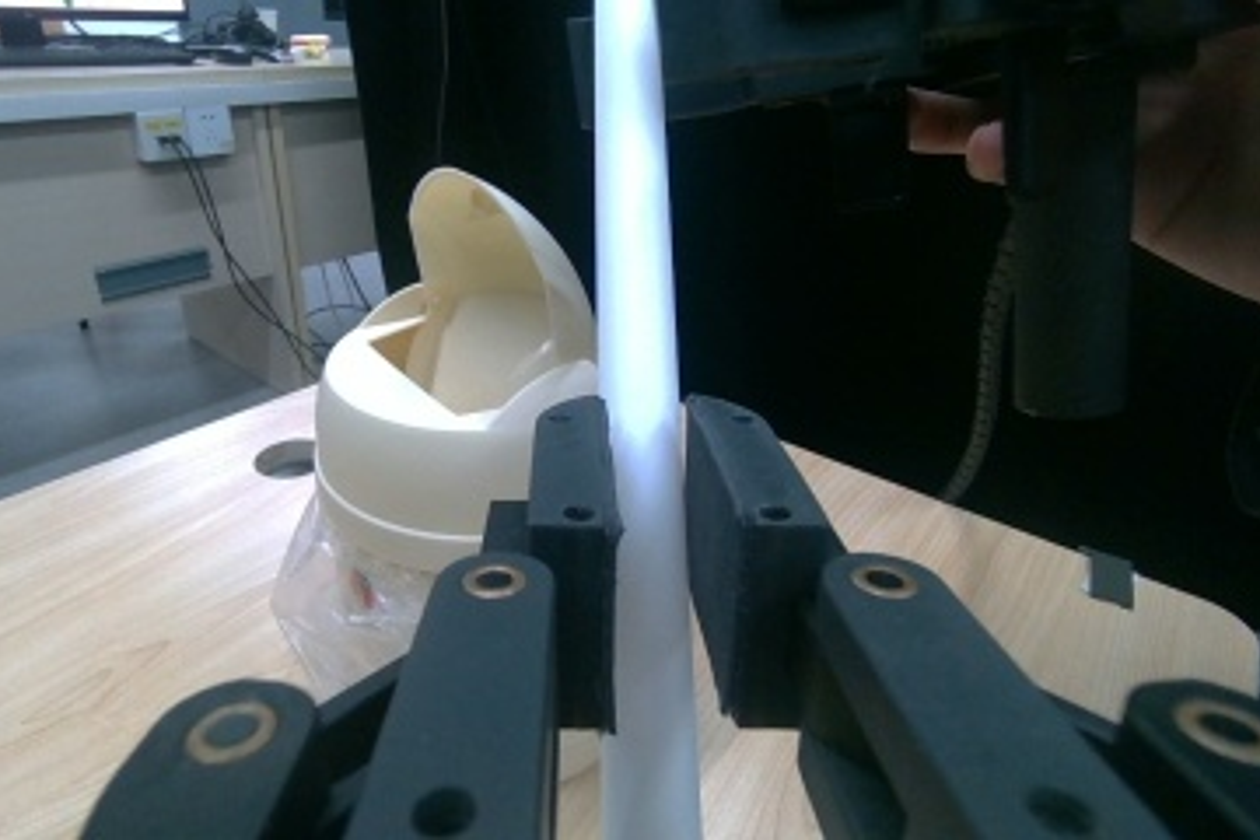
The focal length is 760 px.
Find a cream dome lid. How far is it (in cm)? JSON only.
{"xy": [470, 351], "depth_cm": 28.6}
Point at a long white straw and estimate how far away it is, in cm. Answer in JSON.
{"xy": [652, 775], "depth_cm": 8.7}
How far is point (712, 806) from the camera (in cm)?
30.4
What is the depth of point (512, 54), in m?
1.168
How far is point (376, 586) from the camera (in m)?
0.249
